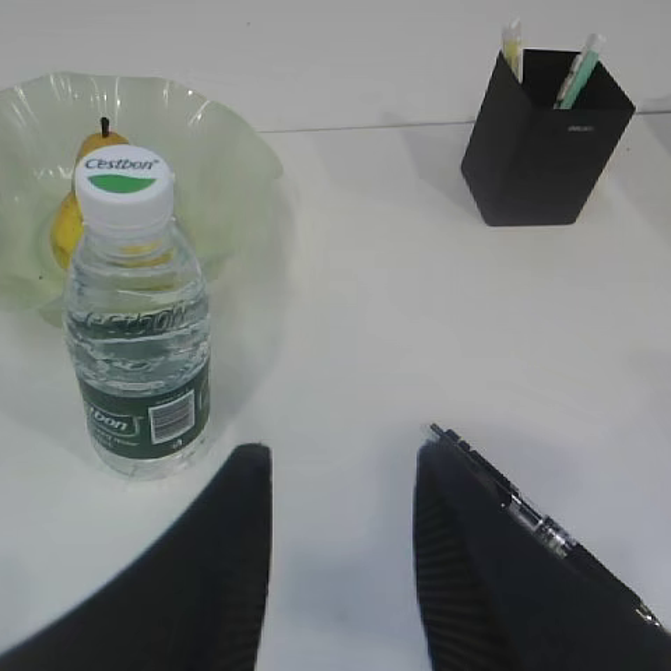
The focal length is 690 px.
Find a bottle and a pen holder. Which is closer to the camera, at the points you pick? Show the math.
Bottle: pixel (136, 318), depth ≈ 26.0 cm
Pen holder: pixel (536, 157), depth ≈ 46.8 cm
Depths: 26.0 < 46.8
Closer: bottle
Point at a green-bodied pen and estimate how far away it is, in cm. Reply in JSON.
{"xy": [583, 66], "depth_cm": 48.6}
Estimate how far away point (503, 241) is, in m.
0.508
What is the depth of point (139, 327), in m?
0.263
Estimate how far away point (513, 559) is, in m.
0.081
